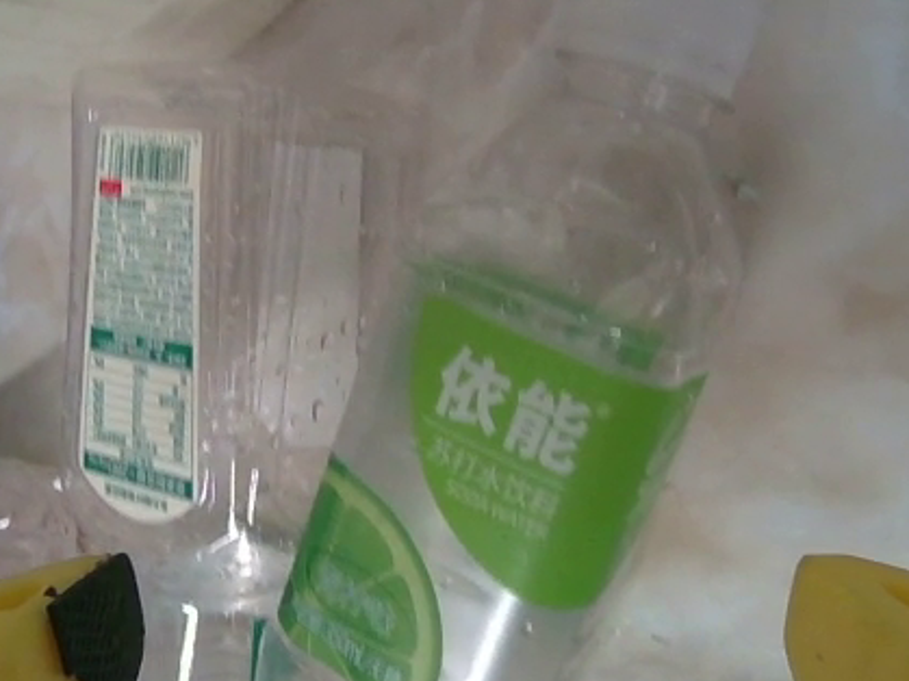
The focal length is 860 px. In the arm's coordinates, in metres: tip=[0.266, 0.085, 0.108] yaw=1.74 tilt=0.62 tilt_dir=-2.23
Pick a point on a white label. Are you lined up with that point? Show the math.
White label: at (146, 207)
Going straight down, the gripper lands at: (589, 497)
Gap right in the image ≈ -0.085 m
Gap up in the image ≈ 0.048 m
Image right, in the arm's axes = (cos(yaw), sin(yaw)) = (cos(1.74), sin(1.74)) = (-0.168, 0.986)
Image up, in the arm's axes = (-sin(yaw), cos(yaw)) = (-0.986, -0.168)
Move = gap right * image right + gap up * image up = -0.085 * (-0.168, 0.986) + 0.048 * (-0.986, -0.168) = (-0.033, -0.092) m
Goal = tip + move = (0.266, 0.085) + (-0.033, -0.092) = (0.233, -0.007) m
Length of the move = sqrt((-0.033)^2 + (-0.092)^2) = 0.098 m
Lined up (within 0.02 m)? 0.098 >= 0.02, so no
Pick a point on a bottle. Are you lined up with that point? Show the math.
Bottle: at (528, 387)
Going straight down, the gripper lands at: (589, 497)
Gap right in the image ≈ -0.009 m
Gap up in the image ≈ 0.017 m
Image right, in the arm's axes = (cos(yaw), sin(yaw)) = (cos(1.74), sin(1.74)) = (-0.168, 0.986)
Image up, in the arm's axes = (-sin(yaw), cos(yaw)) = (-0.986, -0.168)
Move = gap right * image right + gap up * image up = -0.009 * (-0.168, 0.986) + 0.017 * (-0.986, -0.168) = (-0.015, -0.012) m
Goal = tip + move = (0.266, 0.085) + (-0.015, -0.012) = (0.251, 0.073) m
Length of the move = sqrt((-0.015)^2 + (-0.012)^2) = 0.019 m
Lined up (within 0.02 m)? 0.019 < 0.02, so yes
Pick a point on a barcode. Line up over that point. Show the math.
Barcode: at (150, 159)
Going straight down, the gripper lands at: (589, 497)
Gap right in the image ≈ -0.084 m
Gap up in the image ≈ 0.057 m
Image right, in the arm's axes = (cos(yaw), sin(yaw)) = (cos(1.74), sin(1.74)) = (-0.168, 0.986)
Image up, in the arm's axes = (-sin(yaw), cos(yaw)) = (-0.986, -0.168)
Move = gap right * image right + gap up * image up = -0.084 * (-0.168, 0.986) + 0.057 * (-0.986, -0.168) = (-0.042, -0.092) m
Goal = tip + move = (0.266, 0.085) + (-0.042, -0.092) = (0.224, -0.007) m
Length of the move = sqrt((-0.042)^2 + (-0.092)^2) = 0.101 m
Lined up before the move (within 0.02 m)? 0.101 >= 0.02, so no
